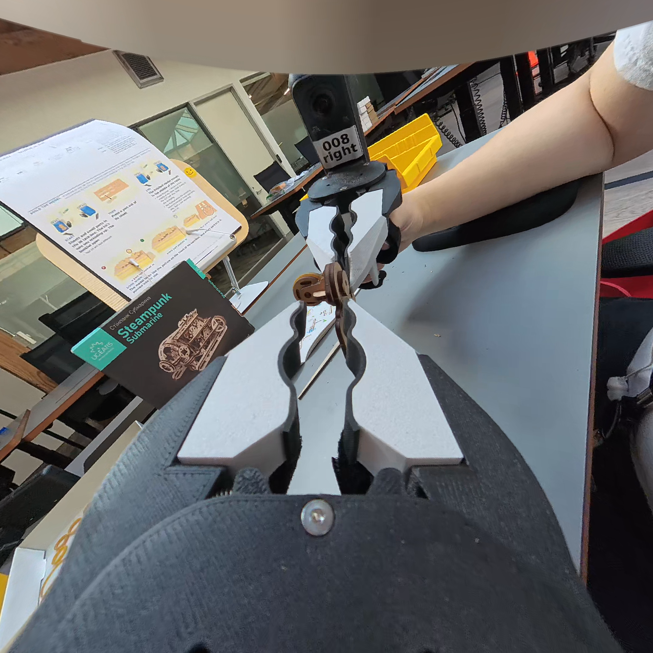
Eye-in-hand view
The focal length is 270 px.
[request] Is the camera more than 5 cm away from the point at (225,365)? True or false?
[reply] true
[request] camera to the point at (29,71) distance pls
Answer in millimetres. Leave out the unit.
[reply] 2995
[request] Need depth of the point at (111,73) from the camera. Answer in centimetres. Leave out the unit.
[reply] 349.3
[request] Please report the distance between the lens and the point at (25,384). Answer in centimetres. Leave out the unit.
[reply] 335.0
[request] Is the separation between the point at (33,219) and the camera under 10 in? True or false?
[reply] false
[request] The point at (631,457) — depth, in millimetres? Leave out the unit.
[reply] 215
